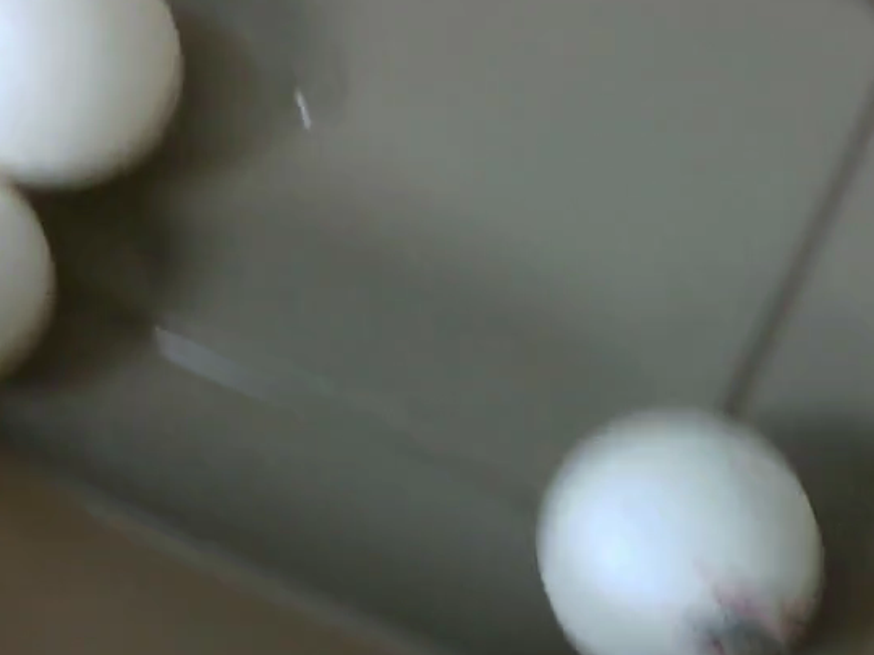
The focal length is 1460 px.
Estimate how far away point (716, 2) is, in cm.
24.1
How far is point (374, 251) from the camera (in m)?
0.245
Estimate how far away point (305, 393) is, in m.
0.245
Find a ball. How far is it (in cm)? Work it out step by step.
Pixel: (675, 524)
Endpoints: (555, 614), (803, 491)
Apparent size = sqrt((803 - 555)^2 + (614 - 491)^2) = 277 px
Physical size: about 4.0 cm
Depth = focal length * physical size / apparent size = 1460 * 4.0 / 277 = 21.1 cm
